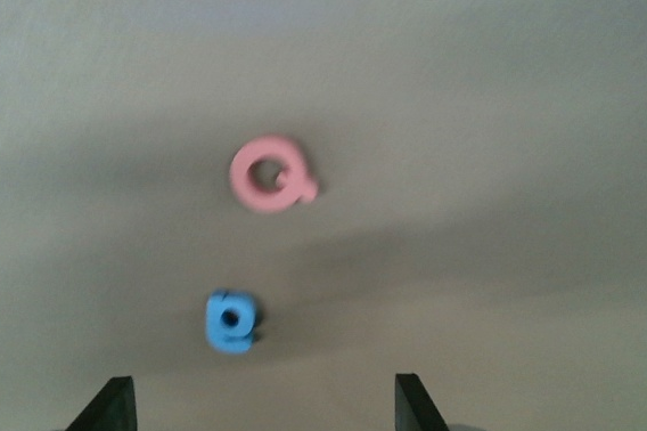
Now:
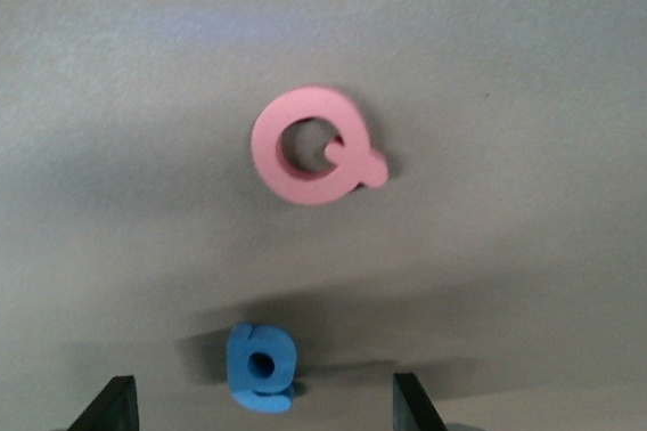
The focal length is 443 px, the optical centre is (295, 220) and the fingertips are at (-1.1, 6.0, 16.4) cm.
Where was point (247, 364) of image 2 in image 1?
[220, 319]
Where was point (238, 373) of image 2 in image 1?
[213, 325]
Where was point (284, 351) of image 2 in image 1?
[247, 309]
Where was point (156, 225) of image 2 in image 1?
[153, 218]
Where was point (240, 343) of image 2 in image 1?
[216, 304]
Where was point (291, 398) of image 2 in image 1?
[251, 341]
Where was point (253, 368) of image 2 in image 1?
[224, 322]
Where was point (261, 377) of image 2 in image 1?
[229, 328]
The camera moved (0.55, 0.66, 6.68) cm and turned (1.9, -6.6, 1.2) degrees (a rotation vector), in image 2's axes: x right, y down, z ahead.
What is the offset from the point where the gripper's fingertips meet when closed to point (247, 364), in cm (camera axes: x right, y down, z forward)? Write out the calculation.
In image 1: (220, 319)
Lens distortion: small
With the camera's turn undone = (220, 319) rotated by (-1.9, 6.6, -1.2) degrees = (274, 334)
Disparity in y = 334 - 364 = -30 px
Pixels from centre = 334 - 220 = 114 px
Depth = (focal length · move down - pixels from centre · move ahead) / disparity = (443 · 0.66 - 114 · 6.68) / (-30) = (292.38 - 761.52) / (-30) = -469.14 / (-30) = 15.6 cm
Right of the camera = (x - centre x) · depth / focal length = (247 - 295) · 15.6 / 443 = -1.7 cm
Down from the camera = (y - centre y) · depth / focal length = (364 - 220) · 15.6 / 443 = 5.1 cm
Offset = (right, down, depth) - fingertips = (-1.7, 5.1, 15.6) - (-1.1, 6.0, 16.4) = (-0.6, -0.9, -0.8) cm
Between the fingers? yes
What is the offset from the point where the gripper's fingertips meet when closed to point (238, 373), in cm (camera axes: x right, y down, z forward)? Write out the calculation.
In image 1: (213, 325)
Lens distortion: small
With the camera's turn undone = (213, 325) rotated by (-1.9, 6.6, -1.2) degrees = (267, 340)
Disparity in y = 340 - 373 = -33 px
Pixels from centre = 340 - 220 = 120 px
Depth = (focal length · move down - pixels from centre · move ahead) / disparity = (443 · 0.66 - 120 · 6.68) / (-33) = (292.38 - 801.6) / (-33) = -509.22 / (-33) = 15.4 cm
Right of the camera = (x - centre x) · depth / focal length = (238 - 295) · 15.4 / 443 = -2.0 cm
Down from the camera = (y - centre y) · depth / focal length = (373 - 220) · 15.4 / 443 = 5.3 cm
Offset = (right, down, depth) - fingertips = (-2.0, 5.3, 15.4) - (-1.1, 6.0, 16.4) = (-0.9, -0.7, -1.0) cm
Between the fingers? yes
